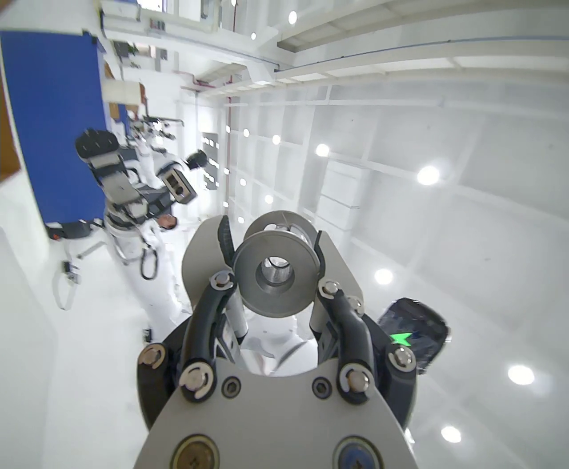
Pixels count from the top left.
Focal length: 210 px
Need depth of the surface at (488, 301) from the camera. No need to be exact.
The camera is 344 centimeters from the surface at (488, 301).
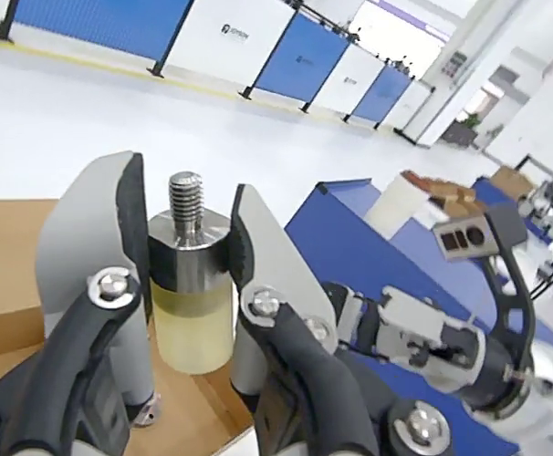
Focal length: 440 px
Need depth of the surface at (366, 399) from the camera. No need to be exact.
The camera is 8 centimeters from the surface at (366, 399).
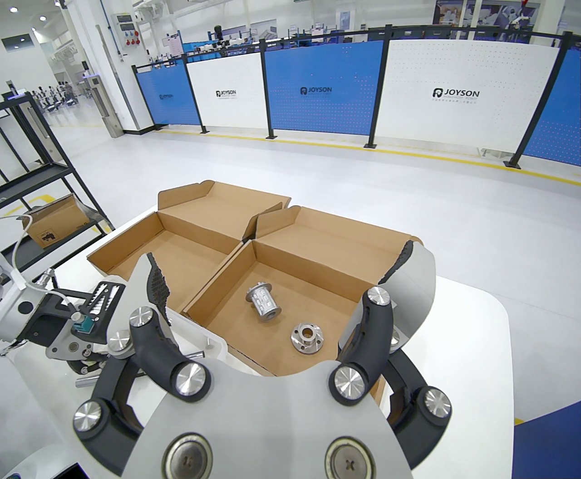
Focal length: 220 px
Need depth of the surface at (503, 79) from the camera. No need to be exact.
The camera is 198 centimeters from the surface at (503, 79).
